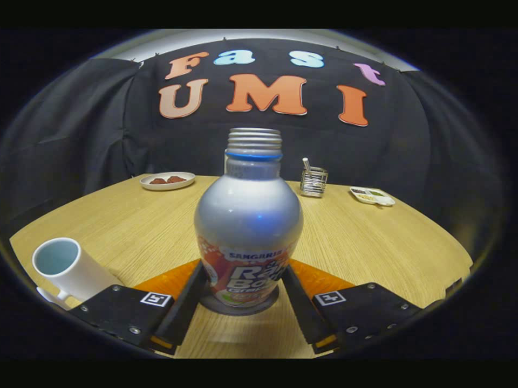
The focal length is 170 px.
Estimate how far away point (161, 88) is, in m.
0.761
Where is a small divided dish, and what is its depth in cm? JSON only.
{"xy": [372, 196], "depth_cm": 50.2}
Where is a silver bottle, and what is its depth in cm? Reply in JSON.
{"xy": [249, 215], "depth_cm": 8.7}
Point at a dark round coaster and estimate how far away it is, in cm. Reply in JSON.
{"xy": [212, 305], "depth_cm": 14.0}
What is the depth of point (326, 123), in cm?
66.9
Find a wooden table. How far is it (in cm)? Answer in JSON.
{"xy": [363, 242], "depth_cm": 26.2}
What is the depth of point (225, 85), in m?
0.695
